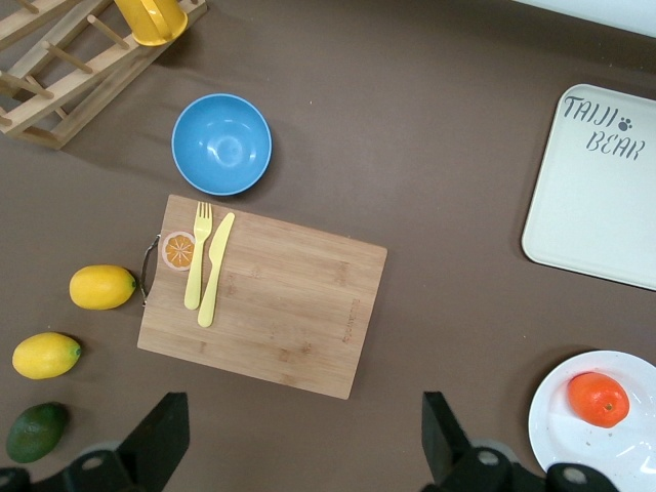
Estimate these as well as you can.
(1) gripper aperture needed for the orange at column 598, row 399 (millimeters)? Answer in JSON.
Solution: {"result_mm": 73}
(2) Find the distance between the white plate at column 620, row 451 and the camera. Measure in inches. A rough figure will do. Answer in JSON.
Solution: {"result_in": 24}
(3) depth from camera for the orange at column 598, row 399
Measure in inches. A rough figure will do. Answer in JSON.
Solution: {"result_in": 22}
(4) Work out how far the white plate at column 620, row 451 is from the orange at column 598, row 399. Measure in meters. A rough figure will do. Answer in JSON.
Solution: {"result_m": 0.13}
